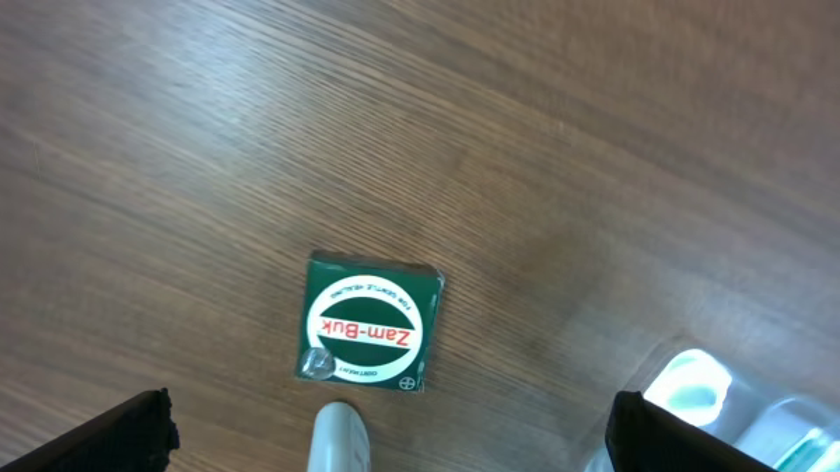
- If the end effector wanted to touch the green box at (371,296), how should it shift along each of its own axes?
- Left: 0.009 metres, down: 0.043 metres, forward: 0.118 metres
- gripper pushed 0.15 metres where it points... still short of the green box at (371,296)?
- No
